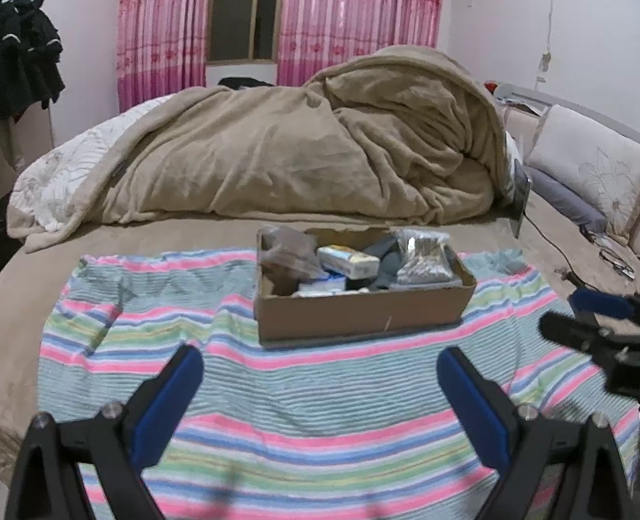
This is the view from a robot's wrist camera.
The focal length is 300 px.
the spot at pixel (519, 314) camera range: 38.2 centimeters
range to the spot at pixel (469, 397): 8.2 centimeters
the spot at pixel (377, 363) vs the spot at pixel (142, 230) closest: The spot at pixel (377, 363)
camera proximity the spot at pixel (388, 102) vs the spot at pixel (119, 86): The spot at pixel (388, 102)
